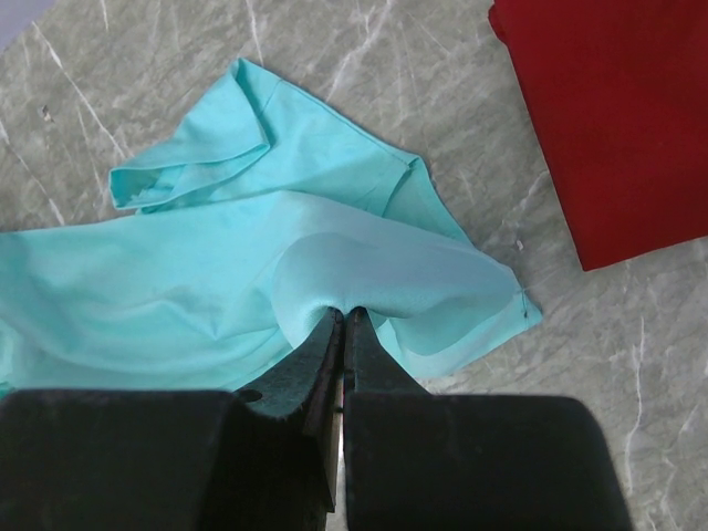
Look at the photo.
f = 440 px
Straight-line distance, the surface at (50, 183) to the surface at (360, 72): 0.34 meters.
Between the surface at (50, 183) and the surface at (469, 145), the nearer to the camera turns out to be the surface at (469, 145).
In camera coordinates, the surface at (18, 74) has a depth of 0.44 meters.
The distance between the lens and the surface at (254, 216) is 0.37 meters.
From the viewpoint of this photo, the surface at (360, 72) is 0.35 meters away.
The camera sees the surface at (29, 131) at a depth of 0.44 meters.
